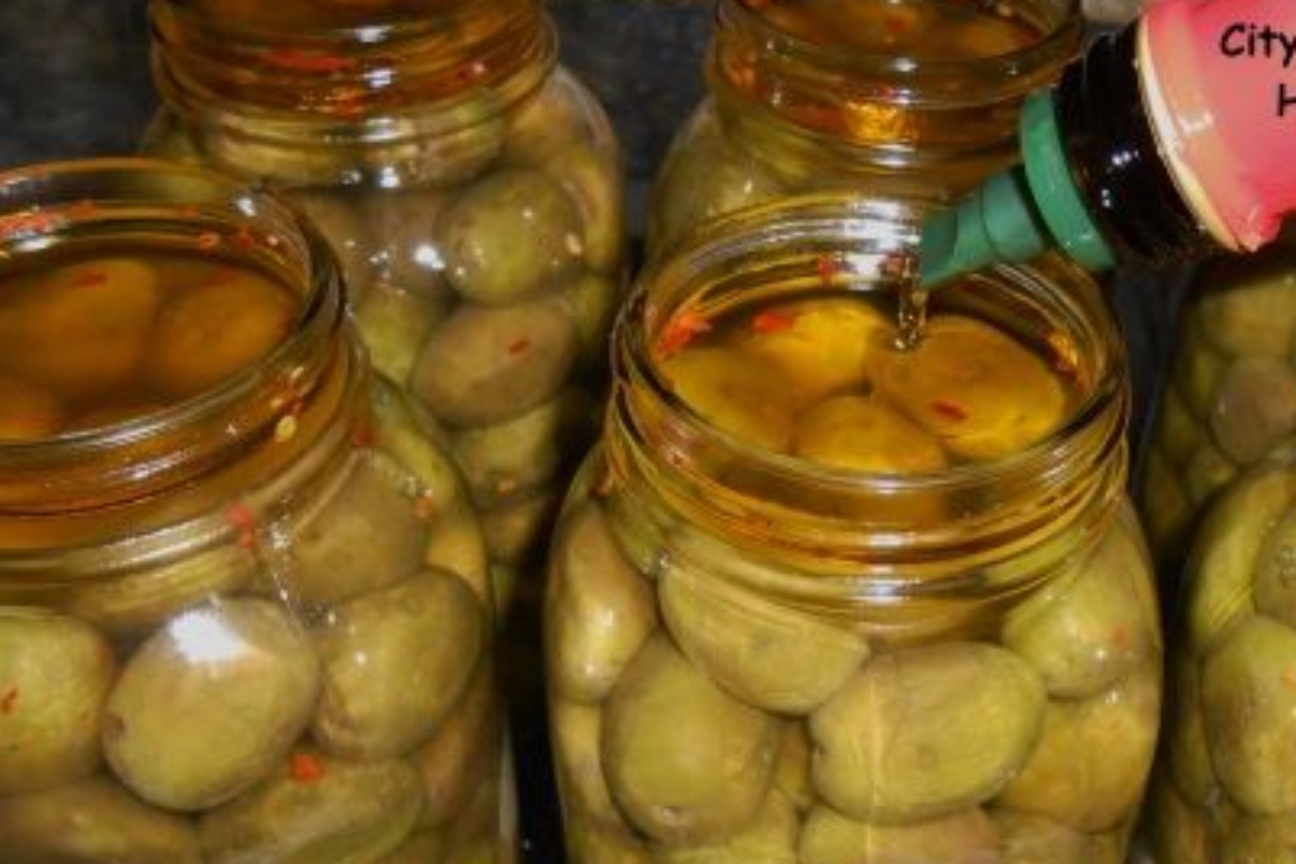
length estimate for the pale green olive at (x=926, y=730): 38 mm
Euclidean the glass jar at (x=849, y=704)–the pale green olive at (x=926, y=730): 13 mm
the pale green olive at (x=926, y=730)_width: 27 mm
